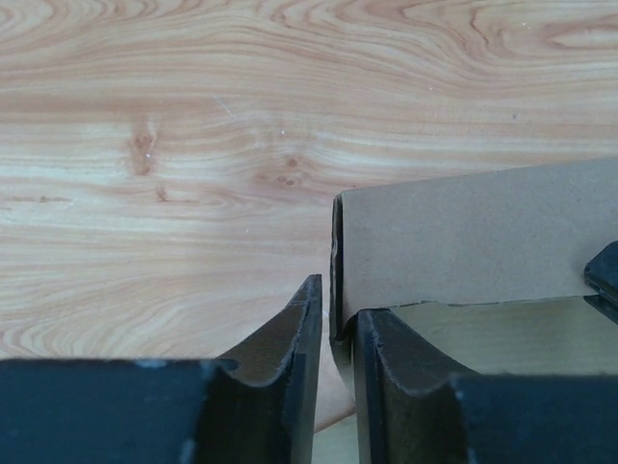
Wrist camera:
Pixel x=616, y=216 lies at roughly 10.7 cm from the camera.
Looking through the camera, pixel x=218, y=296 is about 23.0 cm away.
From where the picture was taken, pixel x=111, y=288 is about 24.3 cm away.
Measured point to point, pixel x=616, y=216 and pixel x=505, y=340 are 10.3 cm apart.
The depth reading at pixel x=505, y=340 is 19.2 cm.
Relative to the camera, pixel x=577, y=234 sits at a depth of 10.8 cm.
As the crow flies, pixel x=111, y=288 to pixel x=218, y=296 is 6.4 cm.
